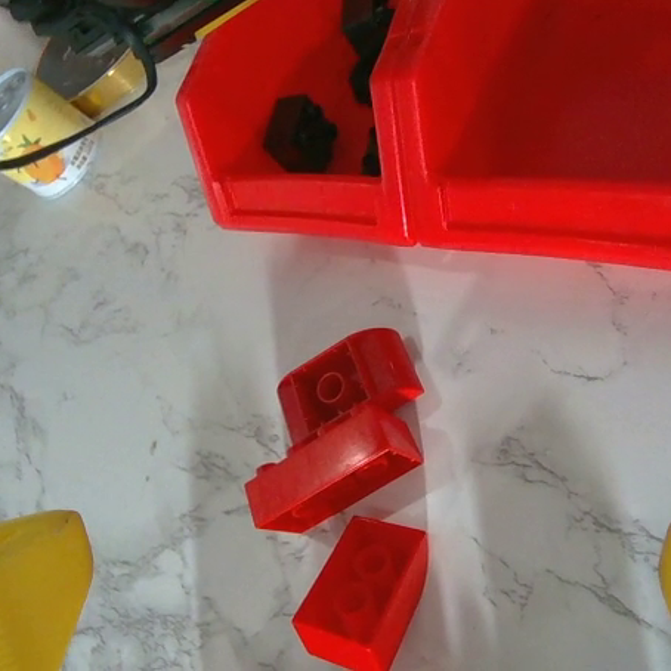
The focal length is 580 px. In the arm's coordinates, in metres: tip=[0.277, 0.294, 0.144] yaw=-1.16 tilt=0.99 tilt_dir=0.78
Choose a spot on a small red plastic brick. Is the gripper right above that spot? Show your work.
Small red plastic brick: pixel (353, 615)
Spot straight below the gripper: (558, 580)
Error right in the image ≈ -0.063 m
Error up in the image ≈ -0.011 m
Image right, in the arm's axes = (cos(yaw), sin(yaw)) = (cos(-1.16), sin(-1.16)) = (0.399, -0.917)
Image up, in the arm's axes = (-sin(yaw), cos(yaw)) = (0.917, 0.399)
Move = error right * image right + error up * image up = -0.063 * (0.399, -0.917) + (-0.011) * (0.917, 0.399) = (-0.035, 0.053) m
Goal = tip + move = (0.277, 0.294) + (-0.035, 0.053) = (0.242, 0.347) m
Length of the move = sqrt((-0.035)^2 + 0.053^2) = 0.064 m
Lined up (within 0.02 m)? 0.064 >= 0.02, so no
